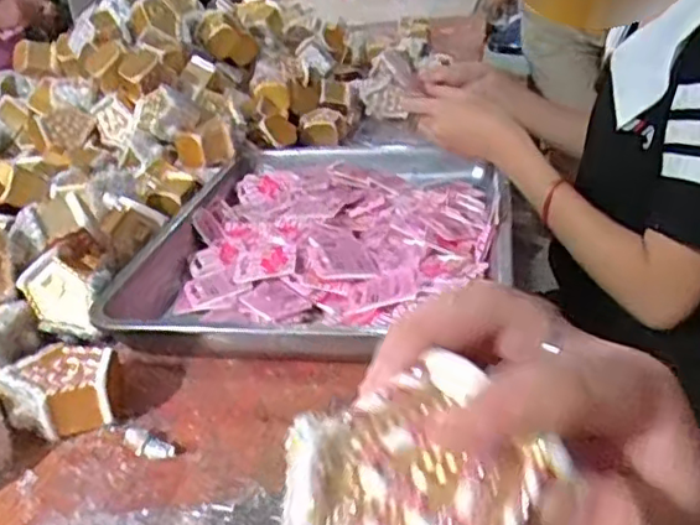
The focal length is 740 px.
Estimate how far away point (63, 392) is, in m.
0.533
